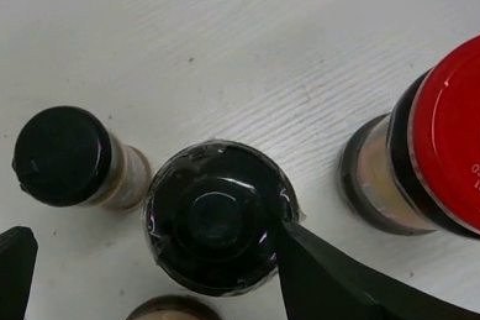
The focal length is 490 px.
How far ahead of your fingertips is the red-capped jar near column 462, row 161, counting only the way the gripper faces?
1.3 cm.
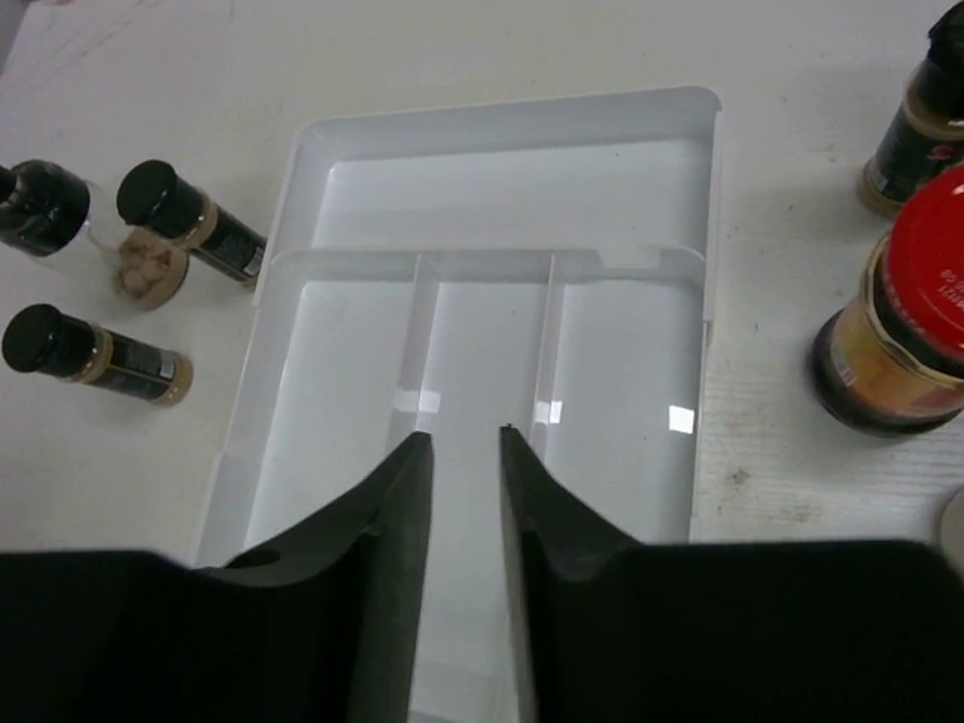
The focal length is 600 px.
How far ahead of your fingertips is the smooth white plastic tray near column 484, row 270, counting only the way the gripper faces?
19.1 cm.
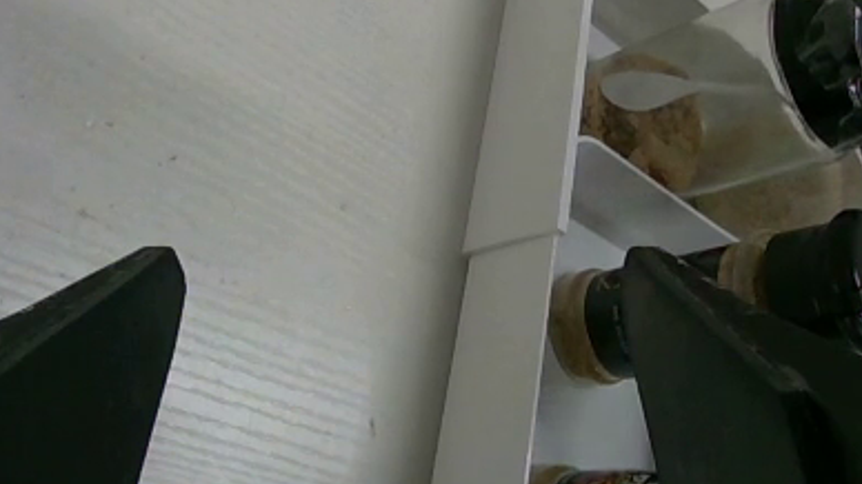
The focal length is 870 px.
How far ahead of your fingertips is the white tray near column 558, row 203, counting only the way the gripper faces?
7.4 cm.
